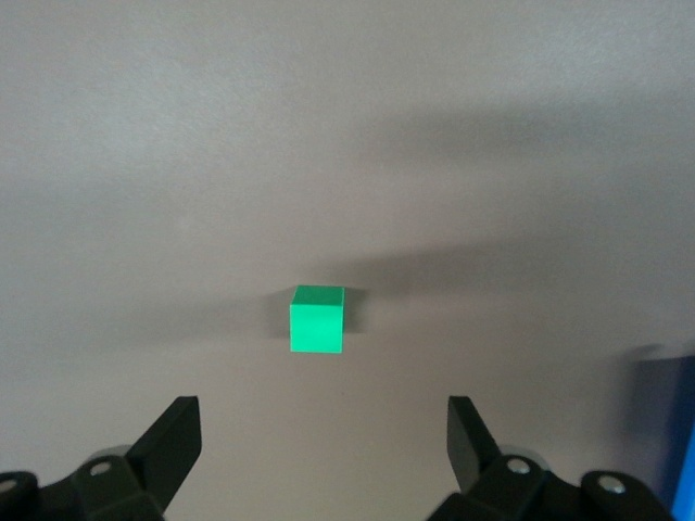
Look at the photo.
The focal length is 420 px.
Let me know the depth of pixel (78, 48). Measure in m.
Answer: Around 0.235 metres.
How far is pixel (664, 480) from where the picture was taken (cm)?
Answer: Around 31.6 centimetres.
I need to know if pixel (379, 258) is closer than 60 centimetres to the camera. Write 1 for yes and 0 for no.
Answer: 1
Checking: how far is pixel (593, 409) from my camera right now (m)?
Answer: Around 0.300 metres.
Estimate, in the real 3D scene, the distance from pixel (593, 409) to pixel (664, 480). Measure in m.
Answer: Around 0.087 metres.
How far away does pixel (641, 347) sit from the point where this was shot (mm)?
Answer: Around 286 millimetres.
